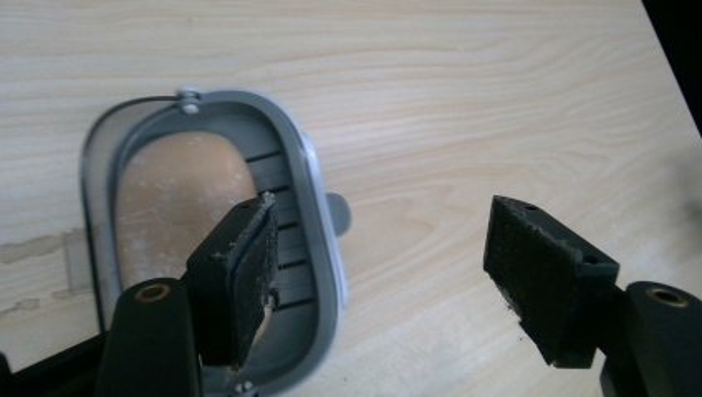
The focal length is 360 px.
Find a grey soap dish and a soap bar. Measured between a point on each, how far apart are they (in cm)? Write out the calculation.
Grey soap dish: at (235, 113), depth ≈ 15.9 cm
Soap bar: at (186, 181), depth ≈ 13.6 cm
Difference across the image ≈ 3.3 cm
Depth difference = 15.9 - 13.6 = 2.3 cm
Distance = √(difference across the image² + depth difference²) = √(3.3² + 2.3²) = 4.0 cm
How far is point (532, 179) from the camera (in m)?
0.304
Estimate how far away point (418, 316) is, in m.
0.229
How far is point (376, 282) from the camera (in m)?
0.222
